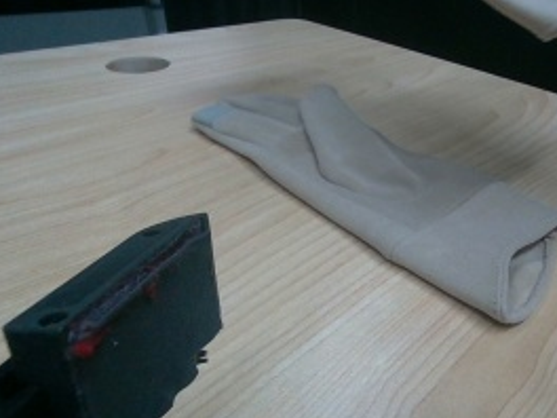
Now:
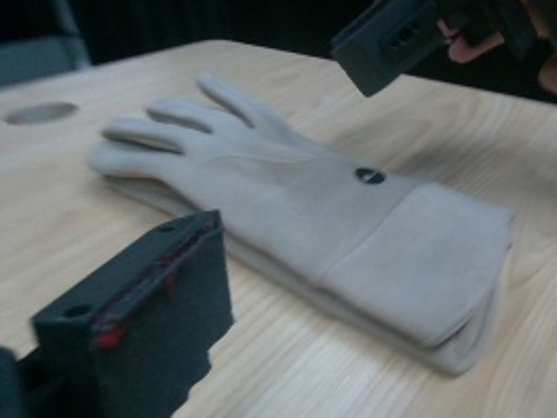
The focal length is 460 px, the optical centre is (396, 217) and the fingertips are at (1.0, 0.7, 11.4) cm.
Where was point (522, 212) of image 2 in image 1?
out of view
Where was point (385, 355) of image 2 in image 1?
[449, 304]
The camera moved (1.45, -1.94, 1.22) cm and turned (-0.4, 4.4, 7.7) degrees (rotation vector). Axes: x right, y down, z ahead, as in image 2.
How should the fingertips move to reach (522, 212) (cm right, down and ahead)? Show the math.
In image 1: out of view, so can't triangulate
Depth by eye ≈ 25.7 cm
Right of the camera = (x - centre x) × depth / focal length = (522 - 396) × 25.7 / 460 = 7.0 cm
Down from the camera = (y - centre y) × depth / focal length = (212 - 217) × 25.7 / 460 = -0.3 cm
Offset = (right, down, depth) - fingertips = (7.0, -0.3, 25.7) - (1.0, 0.7, 11.4) = (6.0, -1.0, 14.3) cm
Is that point where the fingertips would close? no
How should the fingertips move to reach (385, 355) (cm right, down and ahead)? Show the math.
In image 1: (449, 304)
Lens distortion: small
Corrected for the turn = (449, 304) rotated by (0.4, -4.4, -7.7) degrees = (424, 295)
Disparity in y = 295 - 355 = -60 px
Pixels from centre = 295 - 217 = 78 px
Depth = (focal length × move down - pixels from centre × move ahead) / disparity = (460 × (-1.94) - 78 × 1.22) / (-60) = (-892.4 - 95.16) / (-60) = -987.56 / (-60) = 16.5 cm
Right of the camera = (x - centre x) × depth / focal length = (385 - 396) × 16.5 / 460 = -0.4 cm
Down from the camera = (y - centre y) × depth / focal length = (355 - 217) × 16.5 / 460 = 5.0 cm
Offset = (right, down, depth) - fingertips = (-0.4, 5.0, 16.5) - (1.0, 0.7, 11.4) = (-1.4, 4.3, 5.1) cm
Is that point where the fingertips would close? no
